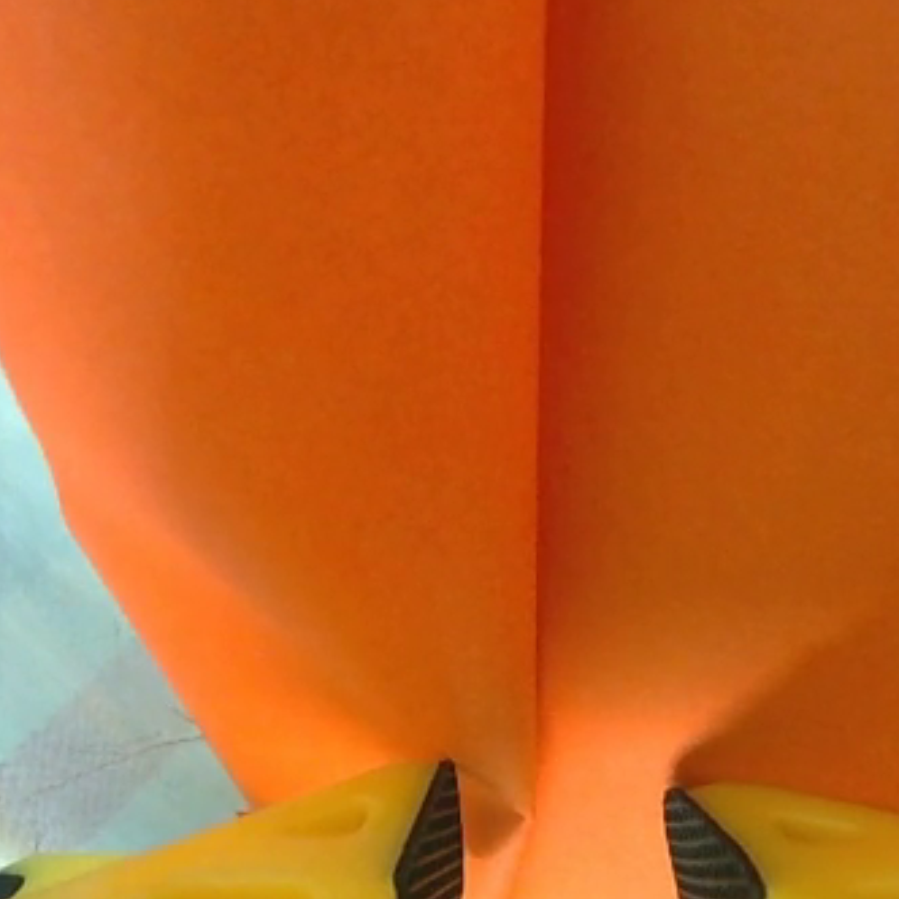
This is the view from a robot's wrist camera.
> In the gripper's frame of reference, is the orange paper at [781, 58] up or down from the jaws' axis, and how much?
6.5 cm up.
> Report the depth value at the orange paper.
5.5 cm.
